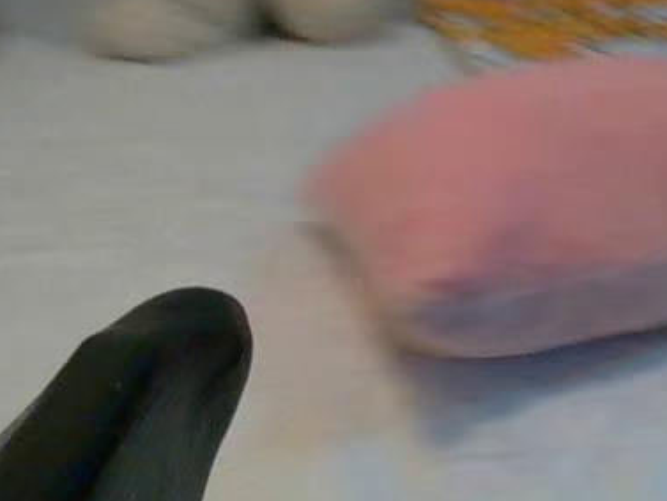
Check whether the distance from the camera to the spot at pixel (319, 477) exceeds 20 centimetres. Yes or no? Yes.
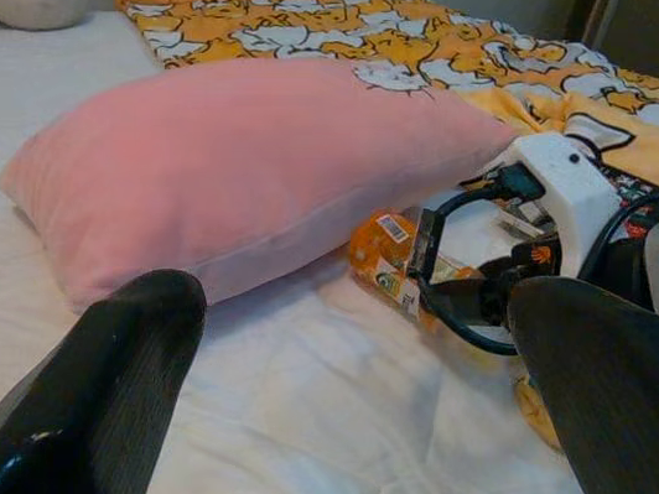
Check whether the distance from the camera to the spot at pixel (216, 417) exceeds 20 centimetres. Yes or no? Yes.
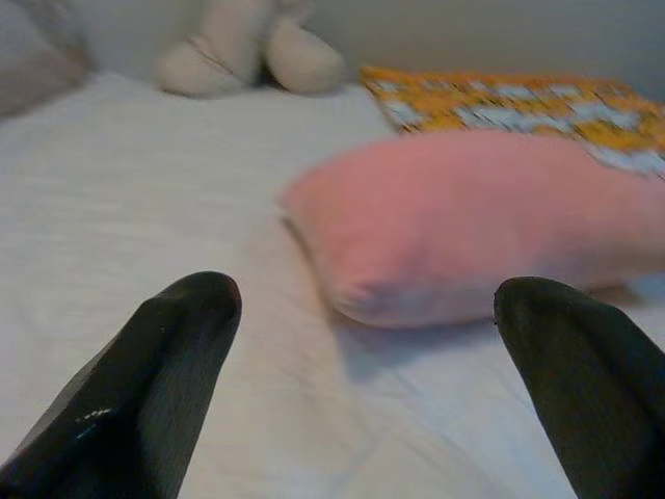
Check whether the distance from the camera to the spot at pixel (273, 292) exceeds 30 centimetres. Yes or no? Yes.
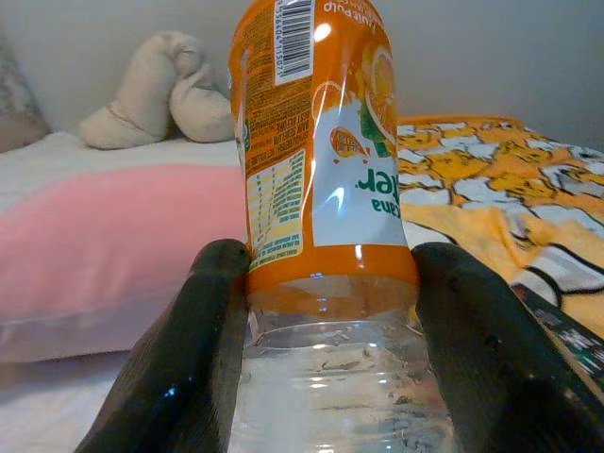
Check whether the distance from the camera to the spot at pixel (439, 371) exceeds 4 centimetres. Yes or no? Yes.
